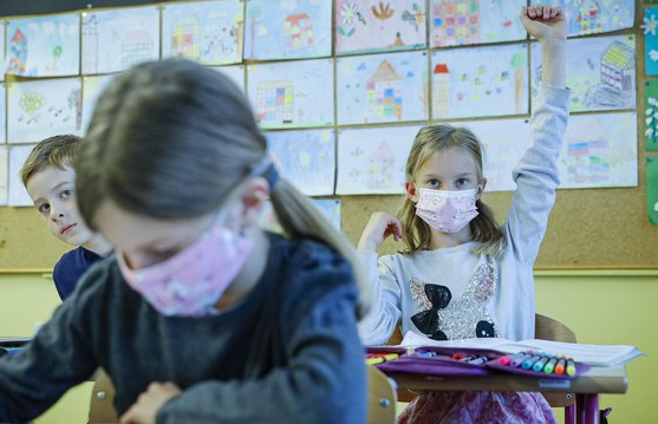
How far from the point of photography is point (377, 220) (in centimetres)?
243

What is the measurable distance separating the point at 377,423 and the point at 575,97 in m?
2.37

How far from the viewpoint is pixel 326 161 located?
3.62 m

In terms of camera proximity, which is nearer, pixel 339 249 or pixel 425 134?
pixel 339 249

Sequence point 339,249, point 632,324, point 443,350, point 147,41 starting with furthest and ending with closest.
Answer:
1. point 147,41
2. point 632,324
3. point 443,350
4. point 339,249

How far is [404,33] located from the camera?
3.55 m

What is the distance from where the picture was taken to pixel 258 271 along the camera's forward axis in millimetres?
1027

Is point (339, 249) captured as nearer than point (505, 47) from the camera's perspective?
Yes

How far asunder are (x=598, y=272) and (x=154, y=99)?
270 centimetres

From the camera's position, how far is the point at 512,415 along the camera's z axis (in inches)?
79.6

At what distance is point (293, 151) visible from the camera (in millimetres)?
3667

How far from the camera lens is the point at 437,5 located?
11.5 feet

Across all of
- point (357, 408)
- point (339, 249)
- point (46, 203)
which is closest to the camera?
point (357, 408)

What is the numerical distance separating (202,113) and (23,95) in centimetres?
342

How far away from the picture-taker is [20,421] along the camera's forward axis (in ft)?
3.51

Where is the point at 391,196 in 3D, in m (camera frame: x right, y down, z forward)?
(0.25, -0.06, 3.56)

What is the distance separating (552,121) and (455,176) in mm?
296

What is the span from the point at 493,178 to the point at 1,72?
233 centimetres

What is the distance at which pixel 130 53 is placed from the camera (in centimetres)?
393

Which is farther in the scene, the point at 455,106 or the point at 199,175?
the point at 455,106

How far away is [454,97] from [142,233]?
2.71 meters

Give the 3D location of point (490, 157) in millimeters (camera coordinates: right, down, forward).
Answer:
(630, -212, 3431)

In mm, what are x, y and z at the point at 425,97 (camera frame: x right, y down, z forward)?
(387, -459, 3517)
